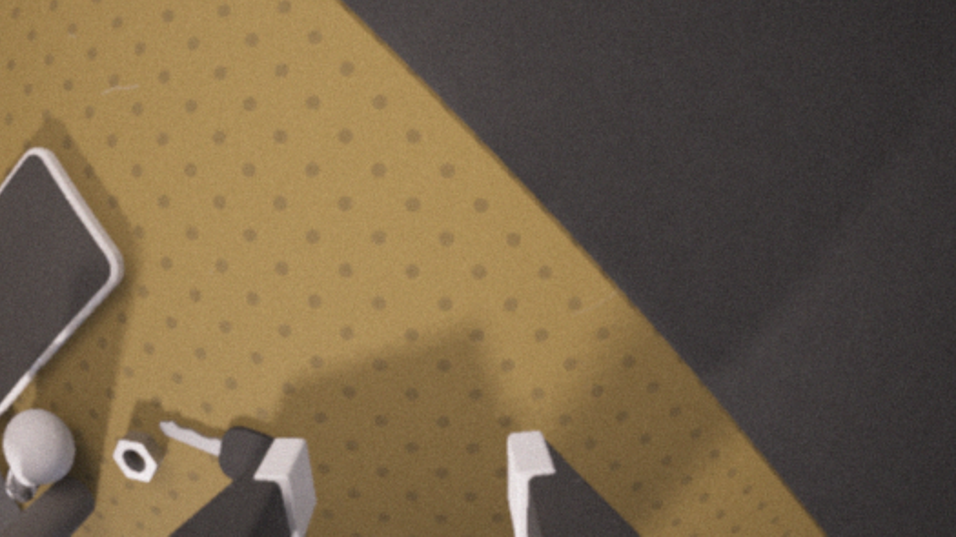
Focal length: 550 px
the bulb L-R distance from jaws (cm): left 16.5
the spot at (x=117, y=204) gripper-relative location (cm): left 12.2, up 4.9, forward 9.3
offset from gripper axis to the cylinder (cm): left 16.7, down 8.7
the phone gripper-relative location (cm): left 17.7, up 1.4, forward 8.4
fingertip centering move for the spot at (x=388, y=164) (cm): left 1.2, up 6.3
